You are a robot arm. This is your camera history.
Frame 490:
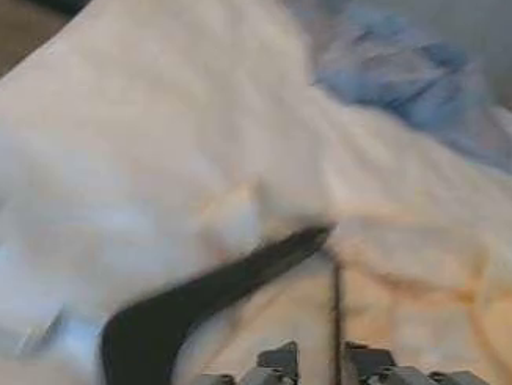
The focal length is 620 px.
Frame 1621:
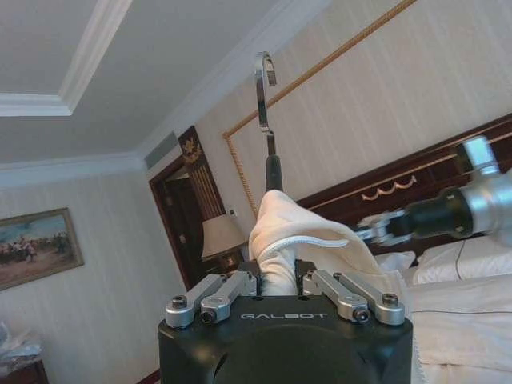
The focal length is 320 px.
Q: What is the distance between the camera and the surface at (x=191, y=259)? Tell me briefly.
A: Looks like 377.4 centimetres.
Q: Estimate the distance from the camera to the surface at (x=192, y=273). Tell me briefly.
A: About 372.8 centimetres.
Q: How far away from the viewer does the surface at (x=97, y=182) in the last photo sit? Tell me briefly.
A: Roughly 347.3 centimetres from the viewpoint.
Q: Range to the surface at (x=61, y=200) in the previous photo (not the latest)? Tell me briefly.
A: 39.9 centimetres, roughly.
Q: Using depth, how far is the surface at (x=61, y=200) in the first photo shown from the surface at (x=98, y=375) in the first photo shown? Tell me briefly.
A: ~14.1 centimetres
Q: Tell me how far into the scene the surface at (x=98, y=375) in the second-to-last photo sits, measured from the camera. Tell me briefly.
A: 29.3 centimetres from the camera.
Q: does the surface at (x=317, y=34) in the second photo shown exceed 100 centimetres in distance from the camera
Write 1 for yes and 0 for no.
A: 1
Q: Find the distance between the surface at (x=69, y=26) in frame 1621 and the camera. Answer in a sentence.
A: The depth is 184.6 centimetres.
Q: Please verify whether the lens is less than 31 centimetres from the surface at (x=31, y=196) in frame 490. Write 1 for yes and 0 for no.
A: 0
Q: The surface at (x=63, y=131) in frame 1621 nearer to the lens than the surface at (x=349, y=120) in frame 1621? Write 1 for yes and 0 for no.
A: 0
